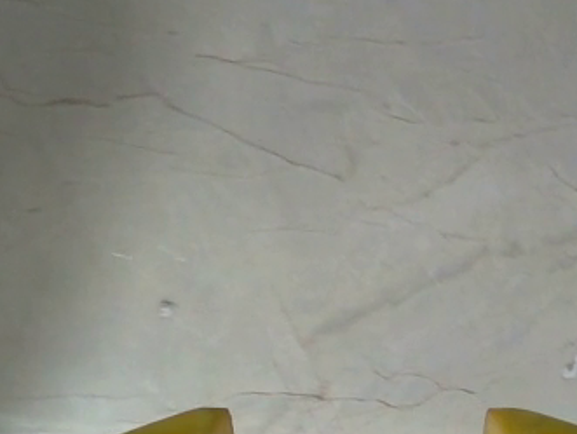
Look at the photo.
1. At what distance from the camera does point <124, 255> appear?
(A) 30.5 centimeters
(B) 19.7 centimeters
(B) 19.7 centimeters
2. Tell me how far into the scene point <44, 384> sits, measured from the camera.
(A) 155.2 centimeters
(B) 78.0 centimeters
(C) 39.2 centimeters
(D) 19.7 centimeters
(D) 19.7 centimeters
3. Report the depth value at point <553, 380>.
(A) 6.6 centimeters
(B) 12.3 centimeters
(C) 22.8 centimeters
(C) 22.8 centimeters
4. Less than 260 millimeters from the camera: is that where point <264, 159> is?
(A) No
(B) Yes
(B) Yes
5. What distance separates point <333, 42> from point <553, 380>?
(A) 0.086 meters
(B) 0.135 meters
(B) 0.135 meters
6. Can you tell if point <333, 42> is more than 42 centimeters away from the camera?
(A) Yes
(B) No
(B) No
